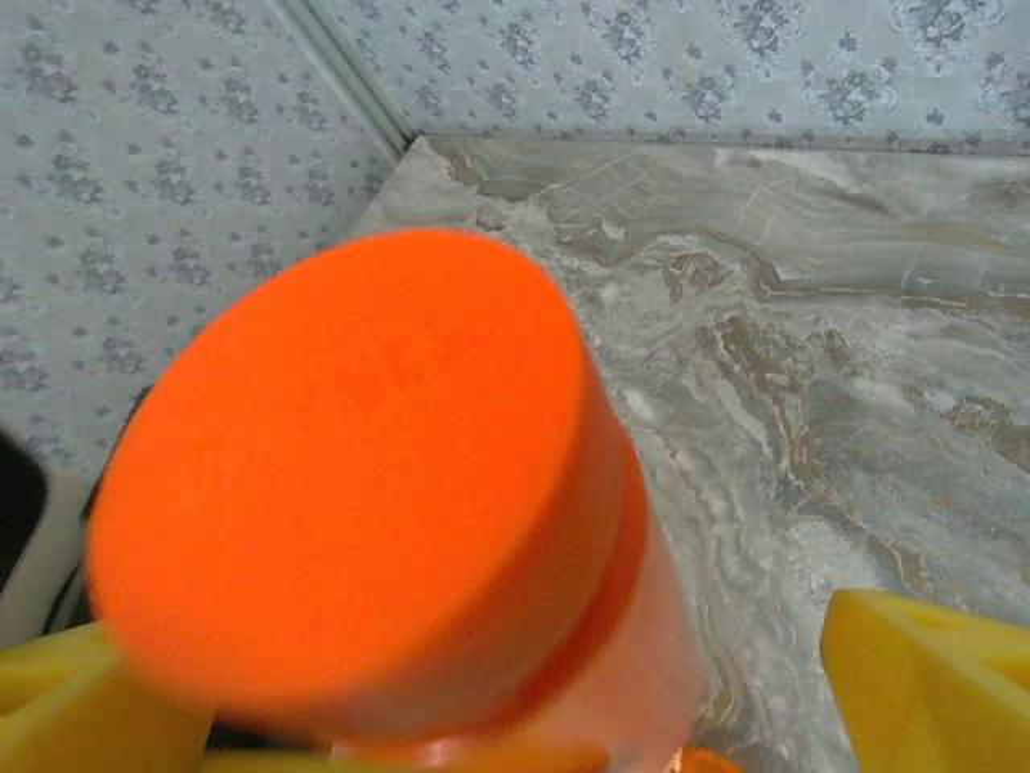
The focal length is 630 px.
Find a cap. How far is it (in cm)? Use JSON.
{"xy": [337, 483], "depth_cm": 5.4}
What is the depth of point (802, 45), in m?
0.459
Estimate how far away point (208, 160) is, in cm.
66.7
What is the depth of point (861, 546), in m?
0.357
